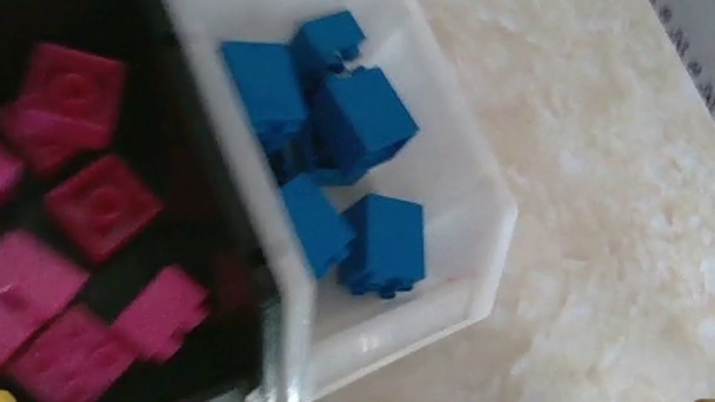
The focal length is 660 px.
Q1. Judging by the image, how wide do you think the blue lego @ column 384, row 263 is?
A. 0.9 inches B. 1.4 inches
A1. B

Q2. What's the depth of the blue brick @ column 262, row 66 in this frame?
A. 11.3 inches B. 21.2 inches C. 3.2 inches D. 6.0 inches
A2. A

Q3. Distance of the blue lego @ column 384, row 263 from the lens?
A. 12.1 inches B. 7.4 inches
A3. A

